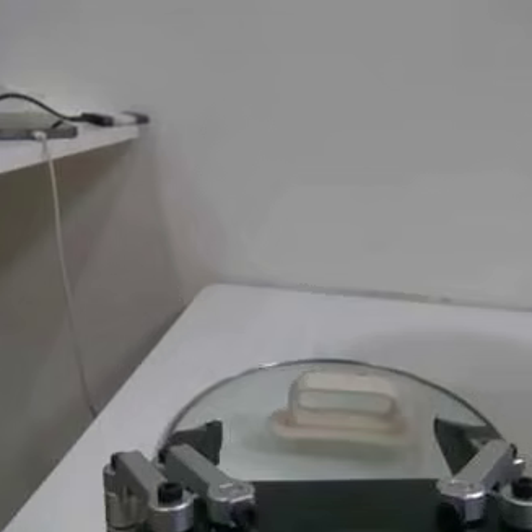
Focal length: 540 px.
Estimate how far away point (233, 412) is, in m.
0.475
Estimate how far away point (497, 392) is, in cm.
52.4
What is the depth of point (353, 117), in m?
0.656
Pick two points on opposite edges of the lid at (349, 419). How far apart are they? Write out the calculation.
Real span ~ 27.3 cm
Edges: (176, 419), (485, 419)
Apparent span = 485 - 176 = 309 px
